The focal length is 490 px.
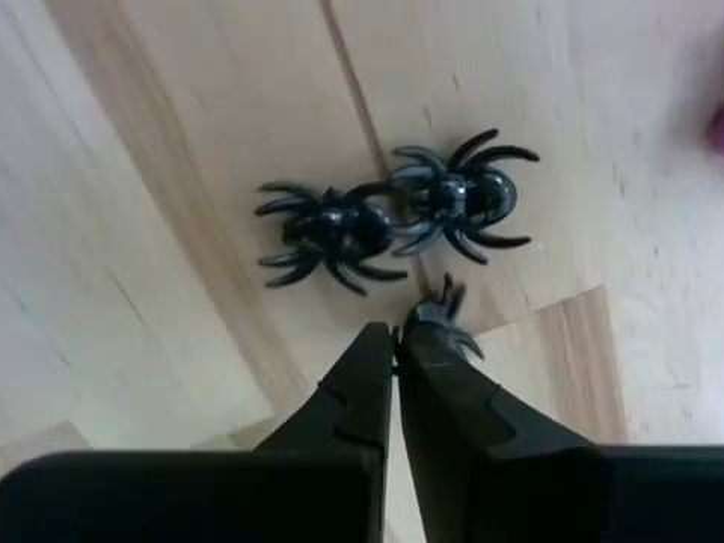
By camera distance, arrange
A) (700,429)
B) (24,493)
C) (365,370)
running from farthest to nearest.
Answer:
(700,429) > (365,370) > (24,493)

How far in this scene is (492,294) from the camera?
0.379 feet

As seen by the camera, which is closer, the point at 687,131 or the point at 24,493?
the point at 24,493

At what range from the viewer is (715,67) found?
0.335 feet

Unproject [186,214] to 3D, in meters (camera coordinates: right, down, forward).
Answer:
(-0.035, -0.011, 0.098)

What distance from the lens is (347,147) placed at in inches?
3.83

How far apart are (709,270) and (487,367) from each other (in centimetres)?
6.0

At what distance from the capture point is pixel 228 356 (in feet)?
0.366

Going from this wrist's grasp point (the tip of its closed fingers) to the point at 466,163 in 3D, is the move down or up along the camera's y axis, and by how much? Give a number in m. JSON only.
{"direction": "up", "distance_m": 0.040}

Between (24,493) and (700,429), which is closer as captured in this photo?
(24,493)

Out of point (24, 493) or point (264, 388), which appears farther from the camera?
point (264, 388)

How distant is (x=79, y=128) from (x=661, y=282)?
13.3 centimetres

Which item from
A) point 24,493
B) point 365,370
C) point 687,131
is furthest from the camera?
point 687,131

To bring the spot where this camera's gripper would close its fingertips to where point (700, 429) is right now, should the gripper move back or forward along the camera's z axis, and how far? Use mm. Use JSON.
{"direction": "forward", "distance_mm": 35}

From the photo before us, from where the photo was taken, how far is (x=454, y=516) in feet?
0.228

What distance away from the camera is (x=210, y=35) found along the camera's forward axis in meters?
0.086

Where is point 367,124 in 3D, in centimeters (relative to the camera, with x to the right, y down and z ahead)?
(0.1, -2.9, 9.6)

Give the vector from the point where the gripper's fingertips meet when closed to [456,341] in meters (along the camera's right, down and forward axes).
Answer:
(0.013, -0.001, 0.008)

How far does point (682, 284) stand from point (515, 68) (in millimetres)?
71

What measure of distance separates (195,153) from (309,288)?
3.6 centimetres

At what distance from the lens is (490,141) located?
0.332 ft

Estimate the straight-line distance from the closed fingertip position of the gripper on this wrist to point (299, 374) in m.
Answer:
0.026

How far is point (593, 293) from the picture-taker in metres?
0.120

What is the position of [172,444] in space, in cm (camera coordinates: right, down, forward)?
(-4.6, 4.2, 11.9)

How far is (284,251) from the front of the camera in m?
0.104

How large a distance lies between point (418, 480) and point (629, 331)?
0.239ft

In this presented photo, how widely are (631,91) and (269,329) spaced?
0.302 ft
